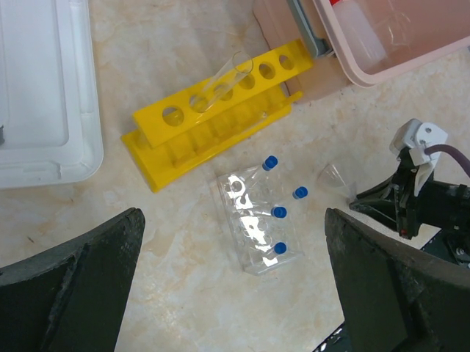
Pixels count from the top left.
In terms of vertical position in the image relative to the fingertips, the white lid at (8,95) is further up.
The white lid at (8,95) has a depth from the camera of 33.7 cm.
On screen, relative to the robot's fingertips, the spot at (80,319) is lower.
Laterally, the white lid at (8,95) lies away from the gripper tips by 24.2 cm to the left.
